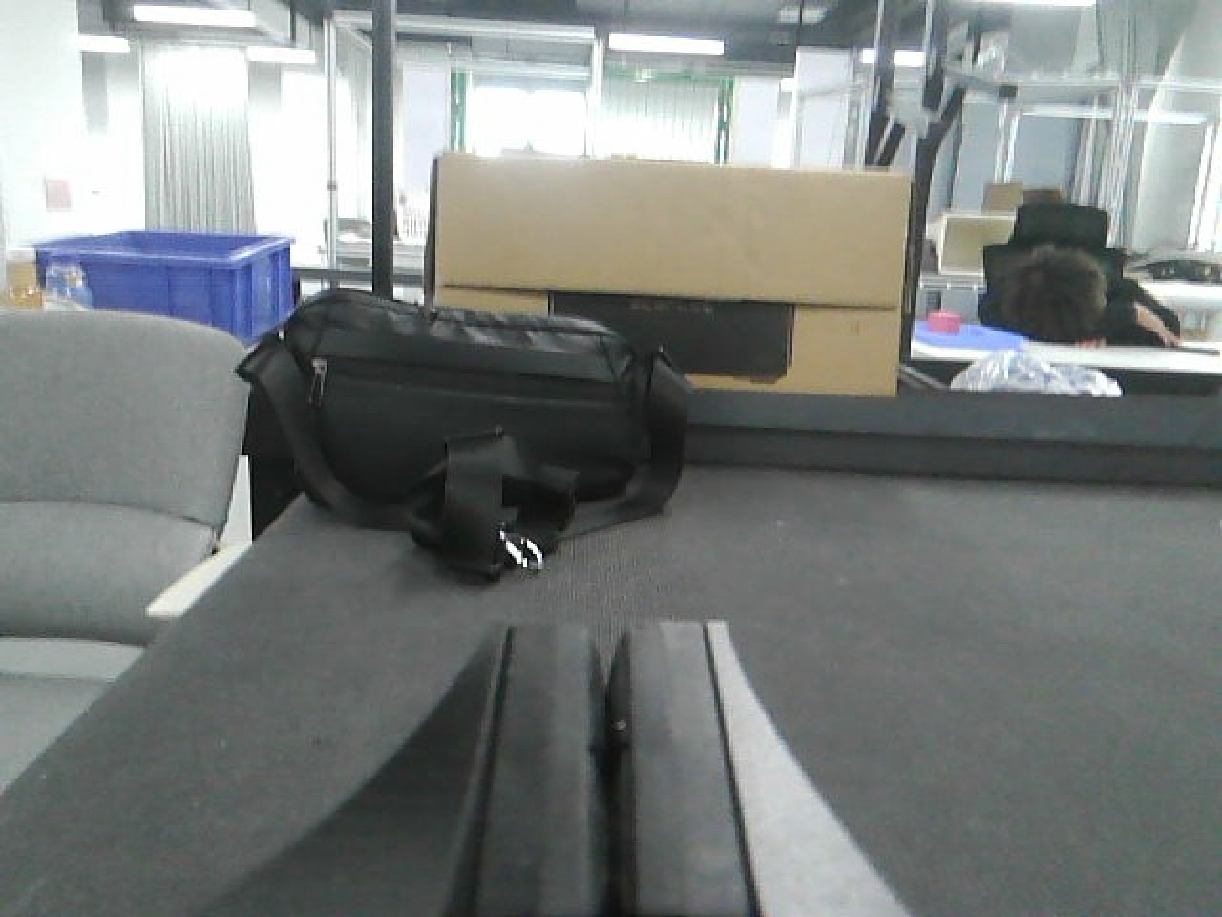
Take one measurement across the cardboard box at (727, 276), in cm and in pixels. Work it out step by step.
Real span ~ 44.4 cm
Endpoints: (432, 263), (901, 285)
Span in pixels = sqrt((901 - 432)**2 + (285 - 263)**2) = 470 px
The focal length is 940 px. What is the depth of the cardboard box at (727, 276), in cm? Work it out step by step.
Depth = focal length * real span / span in pixels = 940 * 44.4 / 470 = 88.8 cm
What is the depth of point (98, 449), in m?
1.093
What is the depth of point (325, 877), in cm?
6.8
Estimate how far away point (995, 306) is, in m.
2.294
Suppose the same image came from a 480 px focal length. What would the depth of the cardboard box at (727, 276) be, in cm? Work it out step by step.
Depth = focal length * real span / span in pixels = 480 * 44.4 / 470 = 45.3 cm
